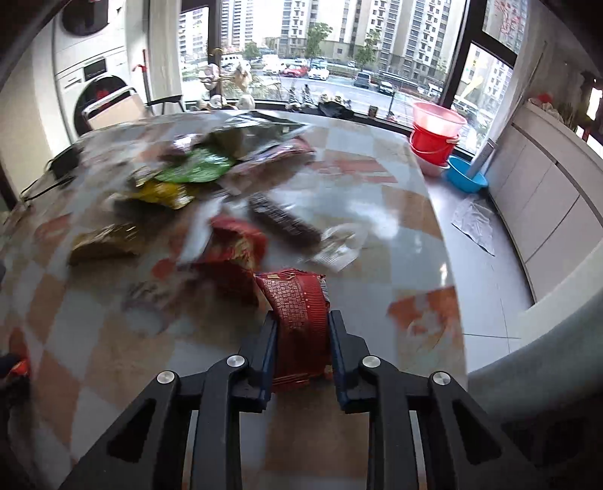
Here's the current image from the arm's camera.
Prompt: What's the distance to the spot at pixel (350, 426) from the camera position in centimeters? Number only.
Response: 9.4

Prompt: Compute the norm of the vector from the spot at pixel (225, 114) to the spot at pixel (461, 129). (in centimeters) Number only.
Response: 156.9

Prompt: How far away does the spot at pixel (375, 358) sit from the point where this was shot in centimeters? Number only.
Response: 8.0

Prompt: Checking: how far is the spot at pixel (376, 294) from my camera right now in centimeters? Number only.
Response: 14.4

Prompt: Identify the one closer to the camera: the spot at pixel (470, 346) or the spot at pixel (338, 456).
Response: spot at pixel (338, 456)

